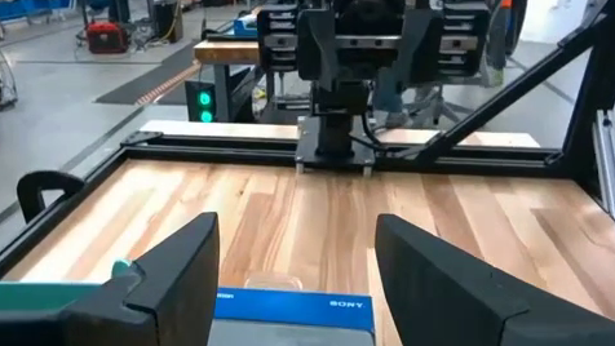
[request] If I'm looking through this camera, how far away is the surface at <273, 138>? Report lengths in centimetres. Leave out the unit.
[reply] 75.5
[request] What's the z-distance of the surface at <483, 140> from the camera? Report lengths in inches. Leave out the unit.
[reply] 29.8
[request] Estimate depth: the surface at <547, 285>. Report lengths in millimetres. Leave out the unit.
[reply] 460
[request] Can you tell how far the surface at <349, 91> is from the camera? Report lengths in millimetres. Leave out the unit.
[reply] 620
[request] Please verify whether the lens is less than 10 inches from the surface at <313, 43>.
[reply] no
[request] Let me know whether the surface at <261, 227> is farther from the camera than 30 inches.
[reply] no
